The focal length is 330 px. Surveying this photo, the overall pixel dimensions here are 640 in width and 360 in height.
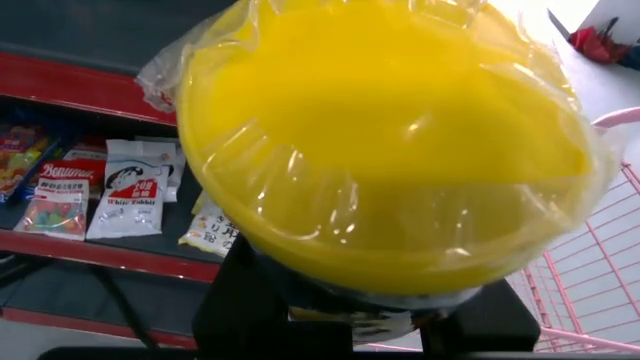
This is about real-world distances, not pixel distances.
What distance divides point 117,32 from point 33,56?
0.271ft

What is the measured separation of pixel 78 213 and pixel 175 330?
457 mm

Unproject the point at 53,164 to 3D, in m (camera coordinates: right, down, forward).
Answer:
(-0.553, -0.035, 0.687)

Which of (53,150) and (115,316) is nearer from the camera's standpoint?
(53,150)

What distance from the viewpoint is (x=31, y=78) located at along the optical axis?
1.045 feet

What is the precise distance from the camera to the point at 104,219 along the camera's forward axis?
2.129 ft

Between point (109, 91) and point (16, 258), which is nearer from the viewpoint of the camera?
point (109, 91)

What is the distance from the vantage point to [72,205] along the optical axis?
0.651 metres

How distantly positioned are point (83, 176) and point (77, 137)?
5.65 inches

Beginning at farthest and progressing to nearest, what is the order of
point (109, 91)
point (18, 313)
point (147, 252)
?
1. point (18, 313)
2. point (147, 252)
3. point (109, 91)

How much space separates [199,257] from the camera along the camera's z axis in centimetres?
64.7

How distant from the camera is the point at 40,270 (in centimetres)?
96.1

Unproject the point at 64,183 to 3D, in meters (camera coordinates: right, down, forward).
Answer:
(-0.510, 0.005, 0.663)

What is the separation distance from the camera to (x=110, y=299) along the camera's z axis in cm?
94.4

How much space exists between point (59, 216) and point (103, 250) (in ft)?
0.362

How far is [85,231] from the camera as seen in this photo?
64.4 centimetres

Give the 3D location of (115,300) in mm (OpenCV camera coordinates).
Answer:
(-580, 346, 945)

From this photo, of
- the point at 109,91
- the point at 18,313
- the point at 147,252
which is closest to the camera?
the point at 109,91

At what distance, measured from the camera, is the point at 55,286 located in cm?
94.2

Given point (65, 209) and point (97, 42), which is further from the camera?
point (65, 209)

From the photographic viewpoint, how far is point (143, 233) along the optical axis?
0.652 meters

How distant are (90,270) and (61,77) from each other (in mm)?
866

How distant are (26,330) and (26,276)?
0.489 feet
